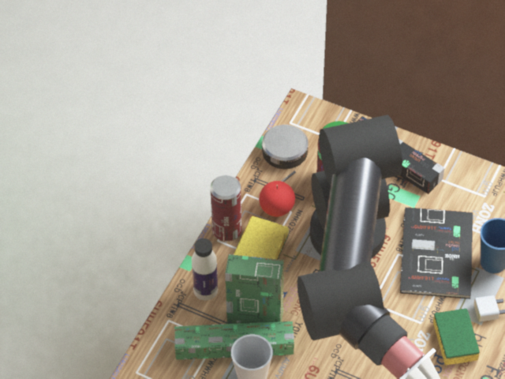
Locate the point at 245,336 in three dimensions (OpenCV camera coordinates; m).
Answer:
(-0.011, 0.242, 2.613)

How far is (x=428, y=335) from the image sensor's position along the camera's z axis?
8.880ft

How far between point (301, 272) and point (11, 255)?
1078 mm

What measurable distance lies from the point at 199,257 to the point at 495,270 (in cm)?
52.5

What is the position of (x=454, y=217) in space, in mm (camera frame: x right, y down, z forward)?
(362, 50, 2840)

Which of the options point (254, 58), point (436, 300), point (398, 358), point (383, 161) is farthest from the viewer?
point (254, 58)

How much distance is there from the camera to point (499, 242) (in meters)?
2.784

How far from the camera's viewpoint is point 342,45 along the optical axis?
3.164 metres

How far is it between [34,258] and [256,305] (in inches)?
43.94

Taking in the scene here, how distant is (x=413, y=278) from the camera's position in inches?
108.79

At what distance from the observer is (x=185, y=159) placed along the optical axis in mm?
3815

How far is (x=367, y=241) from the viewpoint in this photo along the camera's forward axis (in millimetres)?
2483

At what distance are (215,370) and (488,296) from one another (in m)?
0.486

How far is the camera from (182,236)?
144.86 inches

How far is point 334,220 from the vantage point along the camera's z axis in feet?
8.185

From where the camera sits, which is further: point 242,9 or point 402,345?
point 242,9
